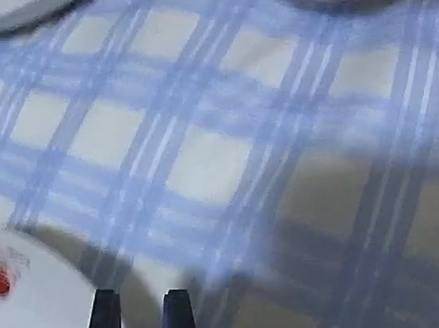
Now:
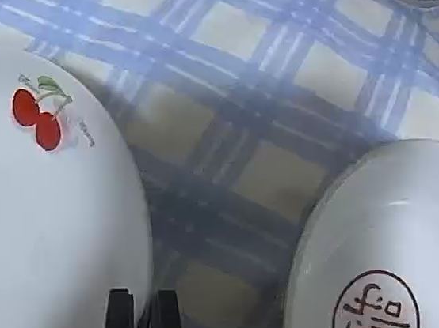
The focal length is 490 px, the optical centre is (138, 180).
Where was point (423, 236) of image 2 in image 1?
out of view
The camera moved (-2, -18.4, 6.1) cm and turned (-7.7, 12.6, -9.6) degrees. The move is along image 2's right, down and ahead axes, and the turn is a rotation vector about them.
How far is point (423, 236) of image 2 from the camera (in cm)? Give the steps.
Same point in image 1: out of view, so can't triangulate
Depth ≈ 15.5 cm
